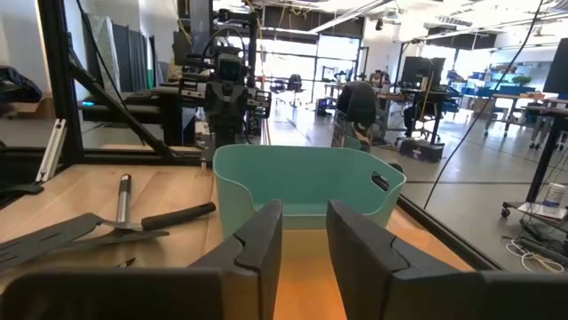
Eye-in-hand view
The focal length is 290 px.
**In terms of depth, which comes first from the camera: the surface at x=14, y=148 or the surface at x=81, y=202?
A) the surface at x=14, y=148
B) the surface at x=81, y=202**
B)

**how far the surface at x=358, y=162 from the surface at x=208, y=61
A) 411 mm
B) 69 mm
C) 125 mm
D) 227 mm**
A)

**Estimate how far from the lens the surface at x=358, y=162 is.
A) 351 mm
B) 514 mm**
B)

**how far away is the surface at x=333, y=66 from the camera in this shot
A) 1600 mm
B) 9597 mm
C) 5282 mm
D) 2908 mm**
C)

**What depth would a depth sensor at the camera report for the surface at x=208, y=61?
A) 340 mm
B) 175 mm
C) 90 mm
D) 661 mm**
D)

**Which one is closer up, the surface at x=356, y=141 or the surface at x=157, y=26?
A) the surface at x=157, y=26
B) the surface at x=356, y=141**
B)

